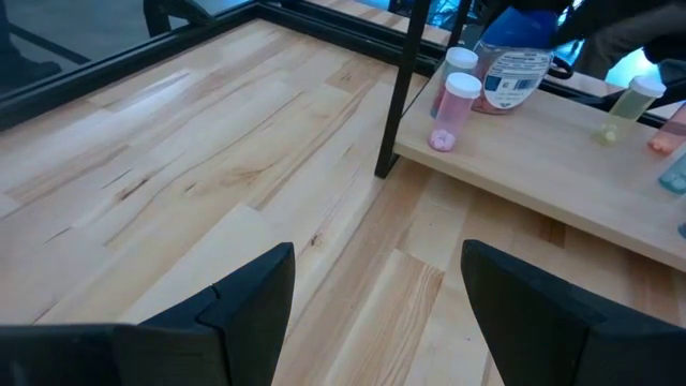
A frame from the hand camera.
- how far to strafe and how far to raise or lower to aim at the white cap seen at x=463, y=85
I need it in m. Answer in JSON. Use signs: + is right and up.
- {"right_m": 0.077, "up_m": 0.045}
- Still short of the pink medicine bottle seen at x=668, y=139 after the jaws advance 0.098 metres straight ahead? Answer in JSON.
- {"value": true}
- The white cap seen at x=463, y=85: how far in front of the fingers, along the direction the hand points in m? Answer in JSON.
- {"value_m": 0.175}
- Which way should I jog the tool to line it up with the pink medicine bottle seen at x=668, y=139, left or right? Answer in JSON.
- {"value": "right"}
